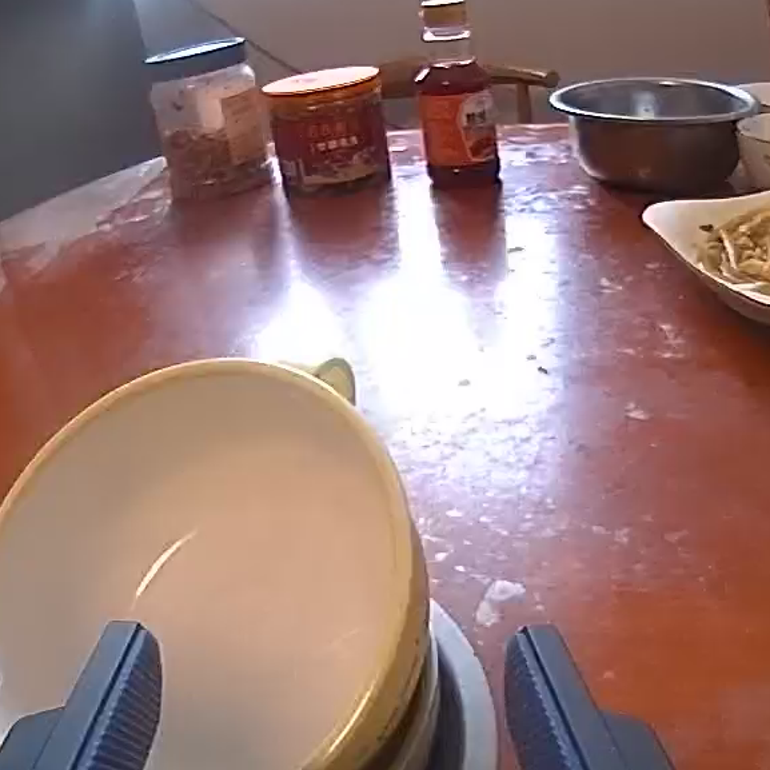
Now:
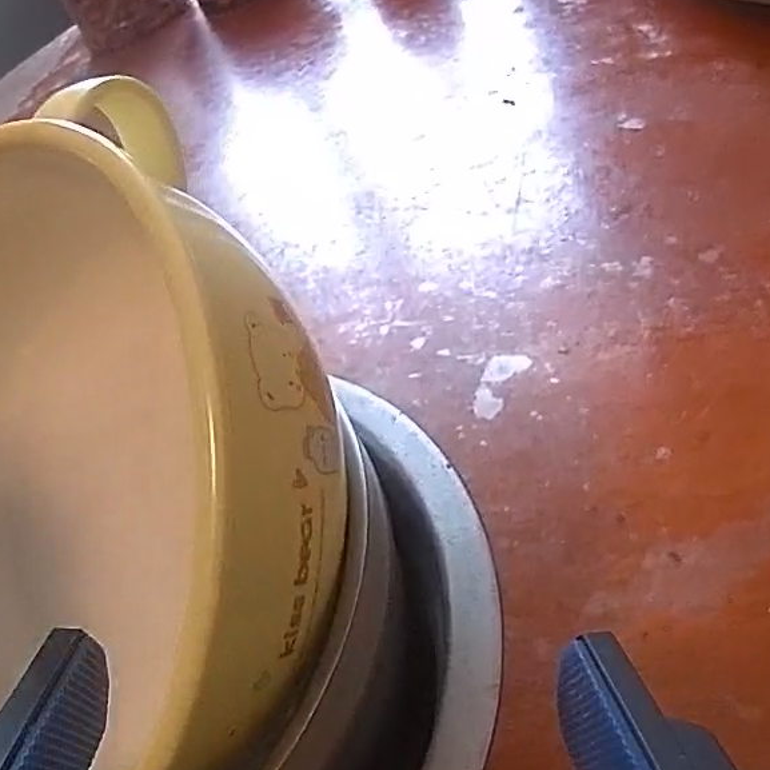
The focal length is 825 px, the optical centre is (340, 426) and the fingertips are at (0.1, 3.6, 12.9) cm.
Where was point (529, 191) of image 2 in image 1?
[546, 454]
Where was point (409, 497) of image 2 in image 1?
[447, 669]
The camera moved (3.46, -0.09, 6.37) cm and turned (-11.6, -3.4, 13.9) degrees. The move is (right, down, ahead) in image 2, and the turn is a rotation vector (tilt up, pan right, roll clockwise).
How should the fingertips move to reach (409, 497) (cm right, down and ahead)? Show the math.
Match in image 1: (447, 669)
Lens distortion: small
Corrected for the turn = (447, 669) rotated by (11.6, 3.4, -13.9) degrees = (527, 461)
Parallax in x = 527 - 409 = 118 px
Pixels from centre = 527 - 340 = 187 px
Depth = (focal length * move right - pixels from centre * move ahead) / parallax = (825 * 3.46 - 187 * 6.37) / 118 = (2854.5 - 1191.19) / 118 = 1663.31 / 118 = 14.1 cm
Right of the camera = (x - centre x) * depth / focal length = (409 - 340) * 14.1 / 825 = 1.2 cm
Down from the camera = (y - centre y) * depth / focal length = (497 - 426) * 14.1 / 825 = 1.2 cm
From the fingertips = (right, down, depth) - fingertips = (1.2, 1.2, 14.1) - (0.1, 3.6, 12.9) = (1.1, -2.4, 1.2) cm
If I closed now, would that point be between the fingertips? no
